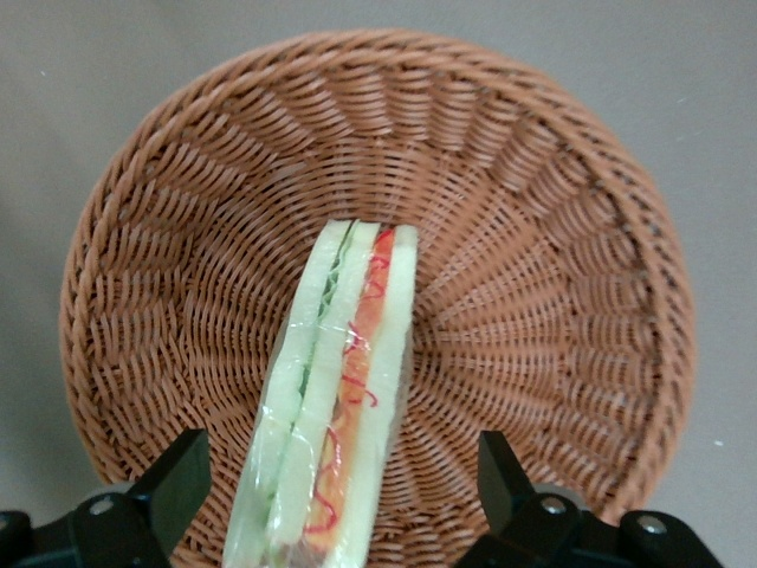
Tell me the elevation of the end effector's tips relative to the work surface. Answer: 10.7 cm.
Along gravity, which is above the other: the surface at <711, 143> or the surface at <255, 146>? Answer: The surface at <255, 146>.
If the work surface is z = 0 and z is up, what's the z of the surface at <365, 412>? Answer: 9.7 cm.
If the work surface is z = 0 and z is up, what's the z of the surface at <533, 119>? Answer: 5.2 cm.
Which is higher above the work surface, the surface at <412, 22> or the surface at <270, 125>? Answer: The surface at <270, 125>.
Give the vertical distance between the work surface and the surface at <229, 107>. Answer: 4.9 cm.
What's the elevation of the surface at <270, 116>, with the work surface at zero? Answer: 3.7 cm.
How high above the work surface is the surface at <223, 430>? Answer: 1.5 cm.
